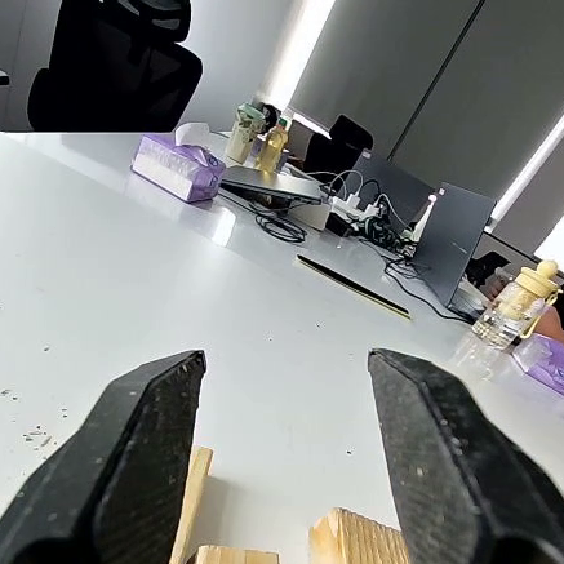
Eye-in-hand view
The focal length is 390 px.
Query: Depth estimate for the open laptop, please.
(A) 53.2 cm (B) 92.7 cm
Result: (B)
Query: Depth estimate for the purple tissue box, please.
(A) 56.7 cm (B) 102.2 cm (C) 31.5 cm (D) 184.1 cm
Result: (A)
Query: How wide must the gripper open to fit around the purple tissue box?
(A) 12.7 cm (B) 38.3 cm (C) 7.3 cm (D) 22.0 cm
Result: (C)
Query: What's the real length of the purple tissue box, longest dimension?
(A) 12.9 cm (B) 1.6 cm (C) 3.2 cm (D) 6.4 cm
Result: (A)
